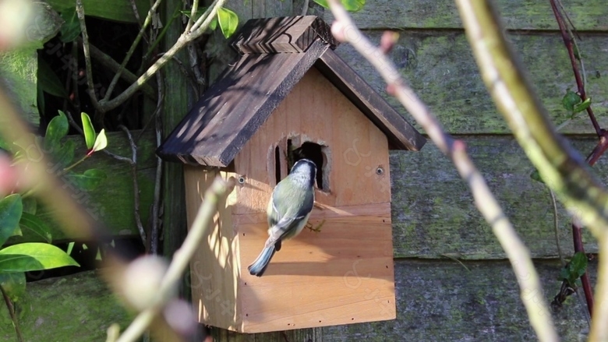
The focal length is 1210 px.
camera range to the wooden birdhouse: 39.3 in
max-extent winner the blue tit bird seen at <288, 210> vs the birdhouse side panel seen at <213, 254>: the birdhouse side panel
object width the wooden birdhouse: 7.9 in
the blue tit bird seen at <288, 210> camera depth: 38.0 in
